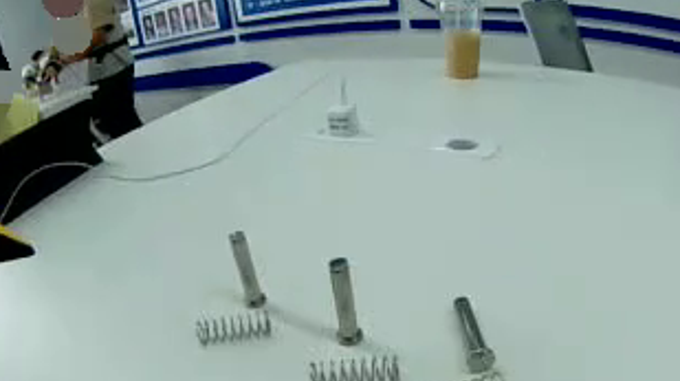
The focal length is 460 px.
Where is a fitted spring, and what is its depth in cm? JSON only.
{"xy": [238, 327], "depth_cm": 31.6}
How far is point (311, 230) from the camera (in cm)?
42.1
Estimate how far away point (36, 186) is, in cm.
61.9
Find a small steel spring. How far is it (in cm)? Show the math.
Position in the image: (375, 371)
Edges: (311, 376), (399, 368)
Apparent size = sqrt((399 - 311)^2 + (376 - 368)^2) = 88 px
Real size ≈ 5.1 cm
Depth = focal length * real size / apparent size = 460 * 5.1 / 88 = 26.7 cm
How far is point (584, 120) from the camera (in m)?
0.61
